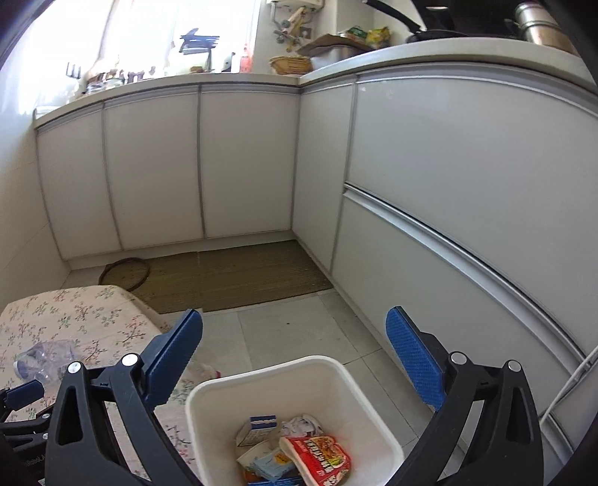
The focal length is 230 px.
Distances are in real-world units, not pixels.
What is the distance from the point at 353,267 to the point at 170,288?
651 millimetres

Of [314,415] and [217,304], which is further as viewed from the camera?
[217,304]

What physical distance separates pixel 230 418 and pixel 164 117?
914 millimetres

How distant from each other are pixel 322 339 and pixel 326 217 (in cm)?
38.6

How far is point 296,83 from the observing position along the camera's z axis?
2.422ft

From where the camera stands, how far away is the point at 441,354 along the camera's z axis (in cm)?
6.6

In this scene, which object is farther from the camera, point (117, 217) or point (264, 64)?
point (264, 64)

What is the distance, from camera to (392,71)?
0.36m

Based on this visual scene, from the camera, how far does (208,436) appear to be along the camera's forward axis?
0.23 meters

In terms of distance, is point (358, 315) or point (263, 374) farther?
point (358, 315)

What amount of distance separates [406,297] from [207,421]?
1.457 ft

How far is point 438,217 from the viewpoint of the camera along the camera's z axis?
353 mm

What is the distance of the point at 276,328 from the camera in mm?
669

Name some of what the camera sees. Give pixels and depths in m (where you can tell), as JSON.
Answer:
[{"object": "red snack packet", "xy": [318, 456]}, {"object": "woven mat", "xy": [239, 273], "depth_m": 0.896}]

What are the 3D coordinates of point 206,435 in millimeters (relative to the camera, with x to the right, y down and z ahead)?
(-120, 256, 218)

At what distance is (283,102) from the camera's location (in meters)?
0.78

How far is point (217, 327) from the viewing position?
649 millimetres

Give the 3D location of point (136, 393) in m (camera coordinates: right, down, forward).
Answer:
(-0.048, 0.044, 0.046)
